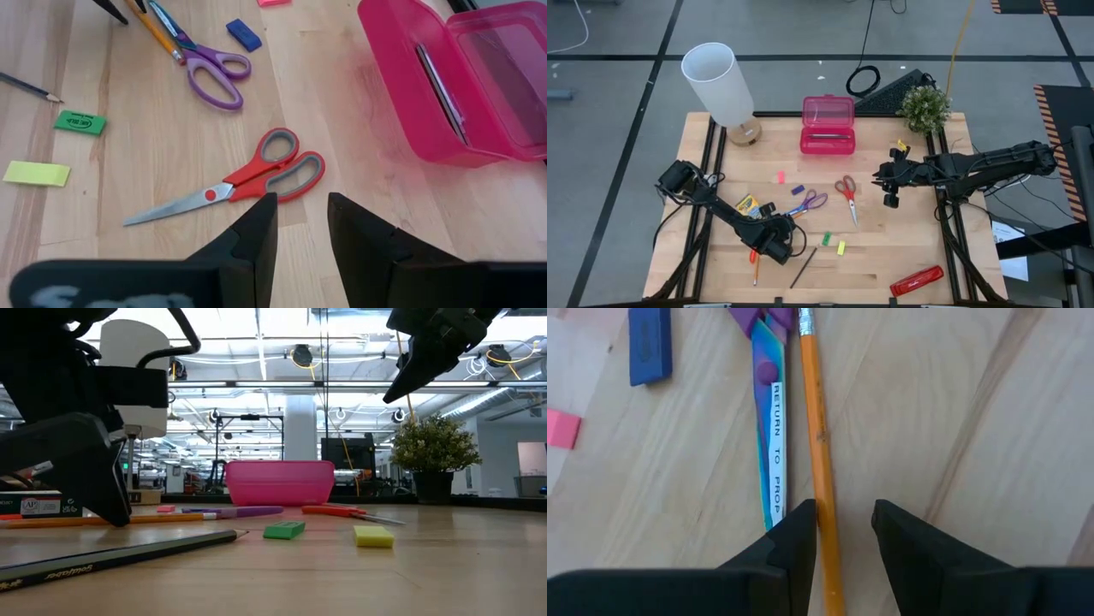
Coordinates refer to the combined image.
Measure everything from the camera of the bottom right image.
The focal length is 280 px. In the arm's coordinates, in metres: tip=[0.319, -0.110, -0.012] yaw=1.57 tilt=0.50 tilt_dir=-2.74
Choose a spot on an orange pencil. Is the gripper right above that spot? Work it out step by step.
Orange pencil: at (820, 454)
Spot straight below the gripper: (848, 512)
Offset right in the image: about -0.011 m
Offset up in the image: about 0.023 m
Image right, in the arm's axes = (cos(yaw), sin(yaw)) = (cos(1.57), sin(1.57)) = (0.001, 1.000)
Image up, in the arm's axes = (-sin(yaw), cos(yaw)) = (-1.000, 0.001)
Move = offset right * image right + offset up * image up = -0.011 * (0.001, 1.000) + 0.023 * (-1.000, 0.001) = (-0.023, -0.011) m
New position = tip + move = (0.319, -0.110) + (-0.023, -0.011) = (0.296, -0.121) m
Distance to move = sqrt((-0.023)^2 + (-0.011)^2) = 0.025 m
Lined up (within 0.02 m)? 0.025 >= 0.02, so no
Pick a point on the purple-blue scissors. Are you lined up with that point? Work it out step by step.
Purple-blue scissors: at (768, 436)
Spot straight below the gripper: (848, 512)
Offset right in the image: about -0.033 m
Offset up in the image: about 0.031 m
Image right, in the arm's axes = (cos(yaw), sin(yaw)) = (cos(1.57), sin(1.57)) = (0.001, 1.000)
Image up, in the arm's axes = (-sin(yaw), cos(yaw)) = (-1.000, 0.001)
Move = offset right * image right + offset up * image up = -0.033 * (0.001, 1.000) + 0.031 * (-1.000, 0.001) = (-0.031, -0.033) m
New position = tip + move = (0.319, -0.110) + (-0.031, -0.033) = (0.288, -0.143) m
Distance to move = sqrt((-0.031)^2 + (-0.033)^2) = 0.045 m
Lined up (within 0.02 m)? 0.045 >= 0.02, so no
